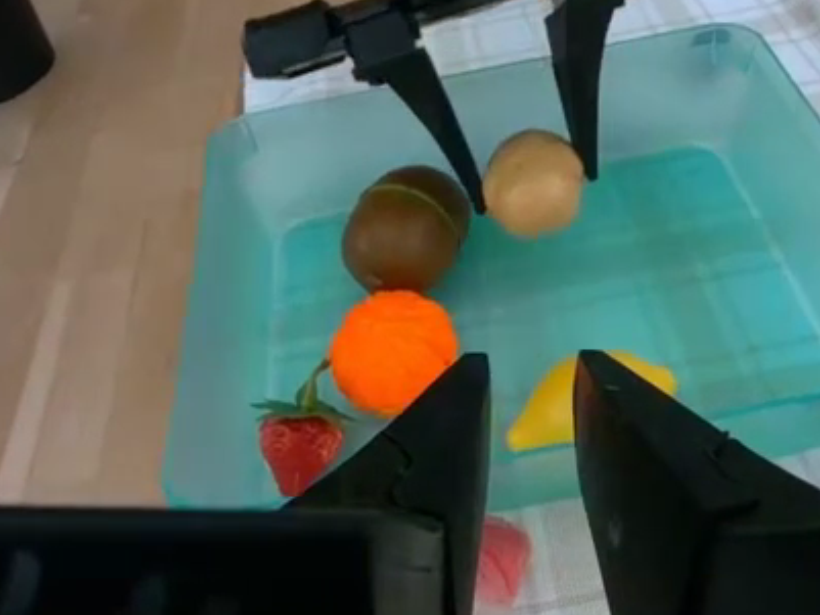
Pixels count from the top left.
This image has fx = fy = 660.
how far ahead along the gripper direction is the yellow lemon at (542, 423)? I'd say 10.7 centimetres.
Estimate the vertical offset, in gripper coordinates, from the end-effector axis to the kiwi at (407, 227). In the gripper's own frame, the vertical correction needed to align with the kiwi at (407, 227) is 2.5 centimetres down.
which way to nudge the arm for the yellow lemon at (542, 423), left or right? That's right.
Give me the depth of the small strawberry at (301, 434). 24.5 centimetres, roughly.
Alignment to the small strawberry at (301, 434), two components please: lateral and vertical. I'd say 7.4 centimetres to the left and 8.7 centimetres down.
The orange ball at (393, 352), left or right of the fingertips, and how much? Roughly 4.1 centimetres to the left for the orange ball at (393, 352).
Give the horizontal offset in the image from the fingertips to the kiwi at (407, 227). Best guess: 3.9 centimetres to the left.
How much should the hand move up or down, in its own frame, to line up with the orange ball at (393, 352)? In the tool frame, the vertical correction needed to align with the orange ball at (393, 352) is 6.3 centimetres down.
